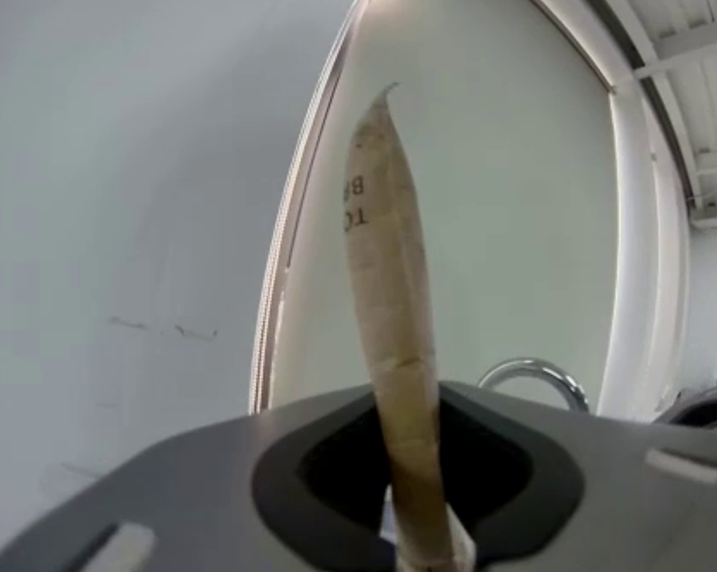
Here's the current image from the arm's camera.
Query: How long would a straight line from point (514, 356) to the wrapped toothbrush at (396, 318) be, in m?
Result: 0.702 metres.
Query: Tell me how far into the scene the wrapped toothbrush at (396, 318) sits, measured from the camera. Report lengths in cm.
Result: 8.2 centimetres.
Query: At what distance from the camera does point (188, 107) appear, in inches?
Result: 8.8 inches.
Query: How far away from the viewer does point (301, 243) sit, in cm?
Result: 42.4 centimetres.
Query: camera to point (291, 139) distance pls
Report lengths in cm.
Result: 26.1 centimetres.
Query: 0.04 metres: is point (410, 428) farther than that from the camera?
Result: Yes.
